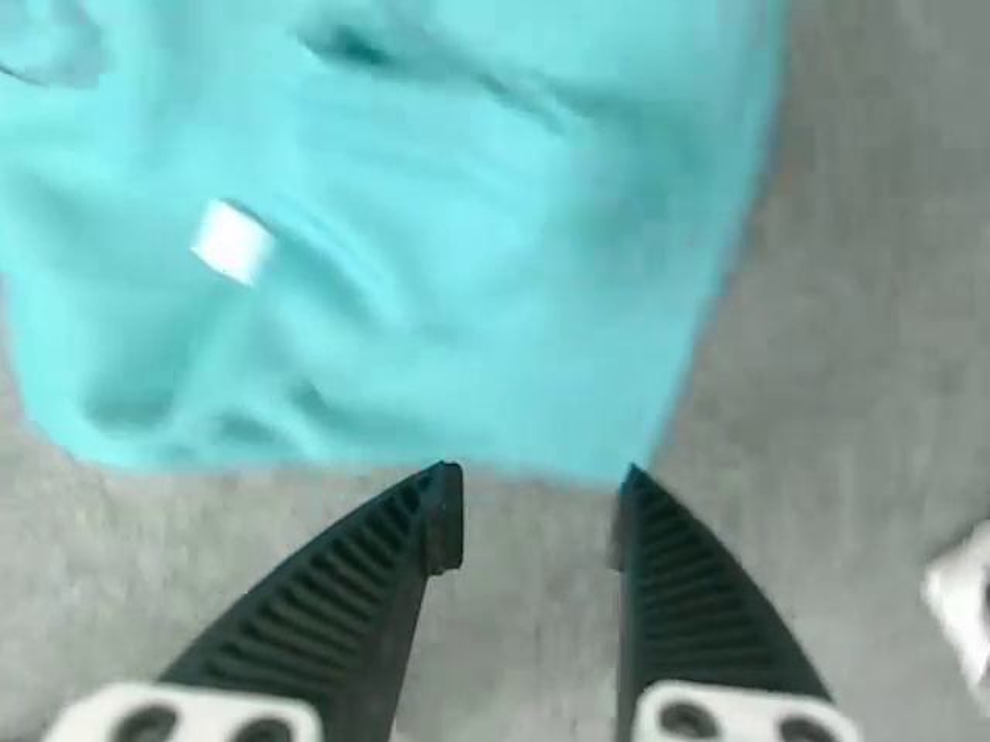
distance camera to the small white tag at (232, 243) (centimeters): 18.7
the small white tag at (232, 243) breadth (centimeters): 1.8
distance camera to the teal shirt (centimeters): 17.3
